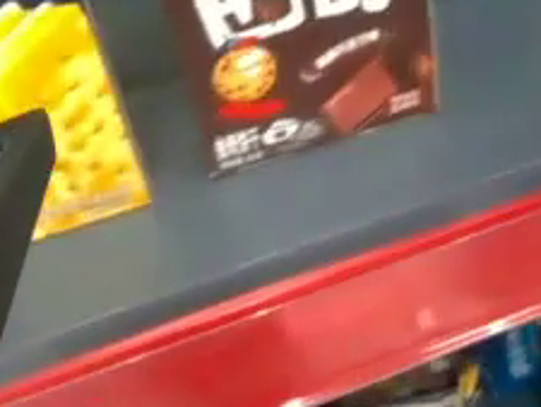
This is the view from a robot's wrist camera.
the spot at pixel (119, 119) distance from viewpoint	10.1 inches
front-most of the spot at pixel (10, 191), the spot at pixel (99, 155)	The spot at pixel (10, 191)
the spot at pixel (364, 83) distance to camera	10.9 inches
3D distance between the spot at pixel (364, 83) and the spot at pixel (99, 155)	3.7 inches
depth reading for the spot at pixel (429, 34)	10.9 inches
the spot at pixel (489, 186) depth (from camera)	10.1 inches
